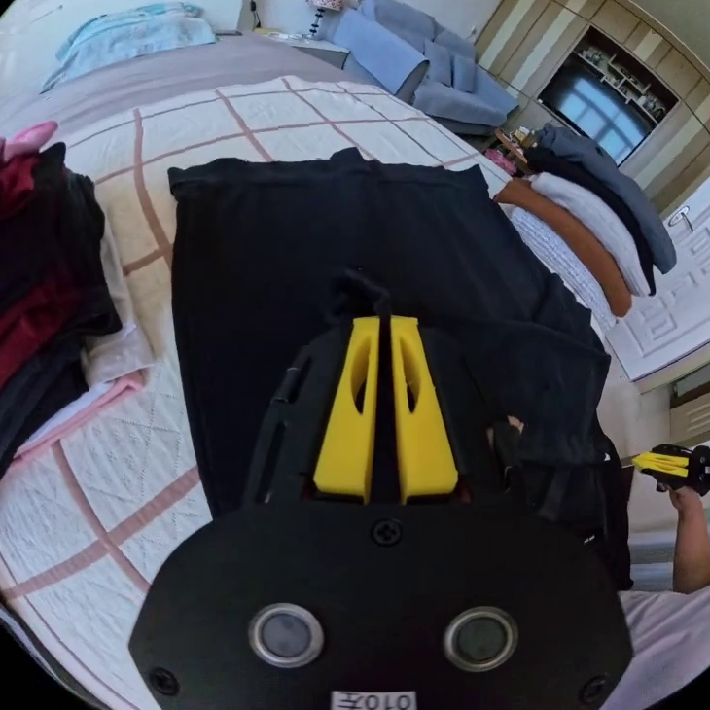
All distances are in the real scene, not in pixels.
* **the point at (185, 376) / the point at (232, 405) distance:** 4.4 centimeters
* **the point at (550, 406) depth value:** 27.9 centimeters
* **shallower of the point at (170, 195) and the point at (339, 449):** The point at (339, 449)
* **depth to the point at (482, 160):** 57.1 centimeters
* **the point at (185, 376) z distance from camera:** 18.8 centimeters
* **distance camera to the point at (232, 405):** 19.3 centimeters
